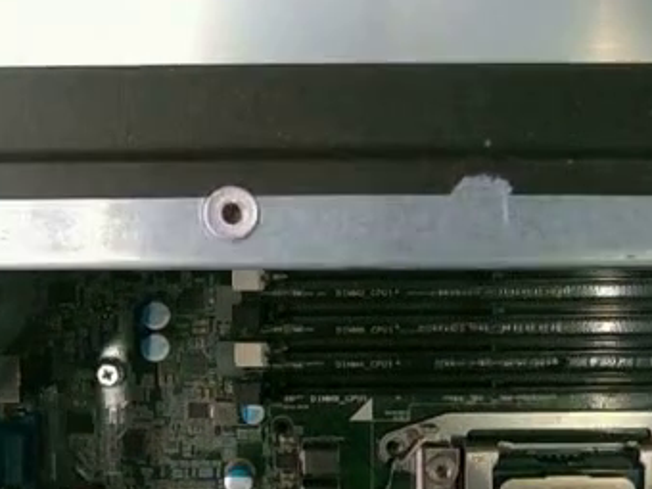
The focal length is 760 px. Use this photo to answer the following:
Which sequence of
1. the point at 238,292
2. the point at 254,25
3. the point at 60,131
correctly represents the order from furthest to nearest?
the point at 254,25 > the point at 238,292 > the point at 60,131

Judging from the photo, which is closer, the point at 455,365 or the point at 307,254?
the point at 307,254

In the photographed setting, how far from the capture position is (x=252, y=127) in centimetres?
6.9

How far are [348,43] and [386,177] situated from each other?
0.185 meters

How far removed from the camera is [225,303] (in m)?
0.217

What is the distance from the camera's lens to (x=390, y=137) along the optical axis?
0.229ft

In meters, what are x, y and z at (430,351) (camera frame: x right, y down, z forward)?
(0.029, 0.030, 0.218)

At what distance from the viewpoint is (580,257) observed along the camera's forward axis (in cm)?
7.1

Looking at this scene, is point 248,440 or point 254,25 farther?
point 254,25

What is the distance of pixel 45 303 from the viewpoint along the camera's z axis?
21.5cm

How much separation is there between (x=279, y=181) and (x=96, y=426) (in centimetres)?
16.9

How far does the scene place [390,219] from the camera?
0.070 m

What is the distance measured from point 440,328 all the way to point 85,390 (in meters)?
0.103

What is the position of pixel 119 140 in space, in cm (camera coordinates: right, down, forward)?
(-1.9, -0.9, 6.9)

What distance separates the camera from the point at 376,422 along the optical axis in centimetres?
21.9

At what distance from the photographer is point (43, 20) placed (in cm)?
24.0

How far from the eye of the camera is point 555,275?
0.723ft

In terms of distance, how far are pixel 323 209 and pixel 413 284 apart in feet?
0.495

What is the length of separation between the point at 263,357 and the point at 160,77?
0.139 metres

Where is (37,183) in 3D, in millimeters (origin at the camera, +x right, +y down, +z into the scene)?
(-27, -6, 69)

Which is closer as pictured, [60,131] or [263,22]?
[60,131]

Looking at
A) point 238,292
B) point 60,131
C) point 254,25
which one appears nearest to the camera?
point 60,131
